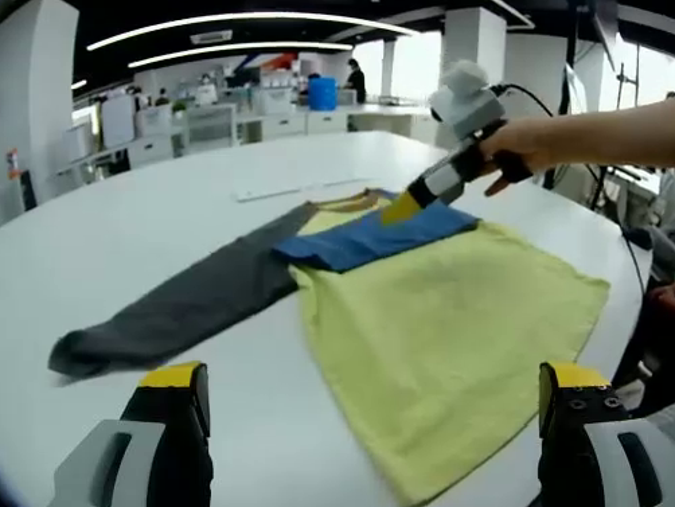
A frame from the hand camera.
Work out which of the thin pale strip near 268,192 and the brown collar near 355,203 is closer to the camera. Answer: The brown collar
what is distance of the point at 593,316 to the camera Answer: 8.7 in
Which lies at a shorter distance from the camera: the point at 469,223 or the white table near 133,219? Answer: The point at 469,223
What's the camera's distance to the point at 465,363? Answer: 8.0 in
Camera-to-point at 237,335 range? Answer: 9.5 in
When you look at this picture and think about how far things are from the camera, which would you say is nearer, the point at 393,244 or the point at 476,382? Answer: The point at 476,382
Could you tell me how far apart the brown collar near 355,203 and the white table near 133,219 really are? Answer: 17.5 in
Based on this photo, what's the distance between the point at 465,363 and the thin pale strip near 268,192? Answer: 18.2 in
